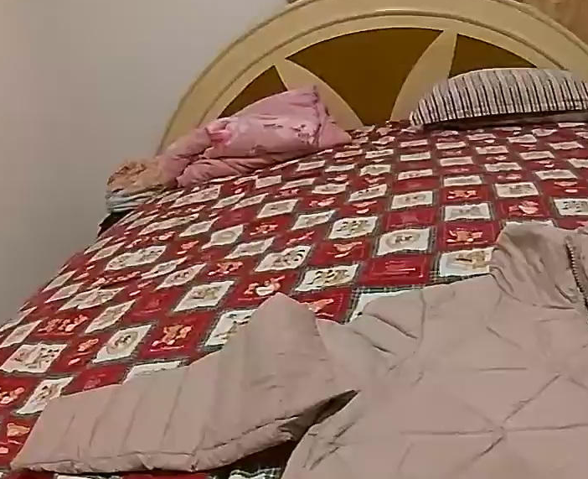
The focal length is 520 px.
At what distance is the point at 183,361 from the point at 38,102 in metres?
1.868

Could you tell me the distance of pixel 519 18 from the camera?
160.9cm

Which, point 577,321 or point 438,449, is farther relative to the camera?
point 577,321

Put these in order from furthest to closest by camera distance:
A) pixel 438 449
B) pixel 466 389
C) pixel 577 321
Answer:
pixel 577 321 > pixel 466 389 > pixel 438 449

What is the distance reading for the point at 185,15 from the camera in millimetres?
1942

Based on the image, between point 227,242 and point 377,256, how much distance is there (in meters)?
0.347

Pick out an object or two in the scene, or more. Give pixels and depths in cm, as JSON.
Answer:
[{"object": "red checked bedspread", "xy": [294, 238], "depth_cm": 89.2}, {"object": "pink folded quilt", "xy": [260, 136], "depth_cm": 155.2}, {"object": "striped pillow", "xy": [511, 95], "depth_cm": 141.2}, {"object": "headboard", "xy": [384, 36], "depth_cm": 176.4}, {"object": "beige quilted jacket", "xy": [545, 472], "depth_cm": 26.3}]

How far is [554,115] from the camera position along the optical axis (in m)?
1.376

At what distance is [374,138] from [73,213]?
56.64 inches

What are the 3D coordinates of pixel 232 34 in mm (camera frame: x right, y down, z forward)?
(-281, -823, 1940)

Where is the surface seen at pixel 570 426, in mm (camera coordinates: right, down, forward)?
(189, 124, 298)

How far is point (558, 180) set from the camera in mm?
875

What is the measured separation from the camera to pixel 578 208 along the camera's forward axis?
0.743 metres

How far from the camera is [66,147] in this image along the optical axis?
217.7 centimetres

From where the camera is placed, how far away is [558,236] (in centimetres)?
48.8

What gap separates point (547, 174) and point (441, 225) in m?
0.326

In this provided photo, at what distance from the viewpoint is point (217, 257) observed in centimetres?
91.0

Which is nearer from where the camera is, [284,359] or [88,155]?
[284,359]
